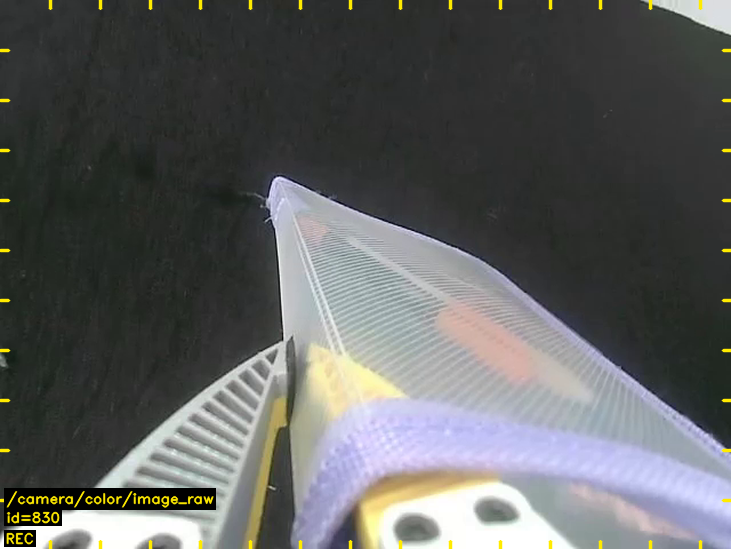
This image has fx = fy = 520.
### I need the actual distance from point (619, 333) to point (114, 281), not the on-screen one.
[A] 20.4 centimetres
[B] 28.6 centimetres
[B]

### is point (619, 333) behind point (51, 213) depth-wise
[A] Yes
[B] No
[A]

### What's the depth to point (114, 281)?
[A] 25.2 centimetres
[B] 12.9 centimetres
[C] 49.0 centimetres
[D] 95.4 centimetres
[A]

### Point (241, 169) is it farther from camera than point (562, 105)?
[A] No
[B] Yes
[A]

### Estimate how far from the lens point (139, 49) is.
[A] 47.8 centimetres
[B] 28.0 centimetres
[B]

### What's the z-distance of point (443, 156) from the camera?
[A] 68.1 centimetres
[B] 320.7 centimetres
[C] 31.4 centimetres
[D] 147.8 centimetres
[C]

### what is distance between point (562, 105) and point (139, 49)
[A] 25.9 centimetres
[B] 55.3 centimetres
[A]

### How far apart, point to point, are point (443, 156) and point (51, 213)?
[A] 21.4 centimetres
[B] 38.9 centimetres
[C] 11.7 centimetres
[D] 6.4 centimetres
[A]

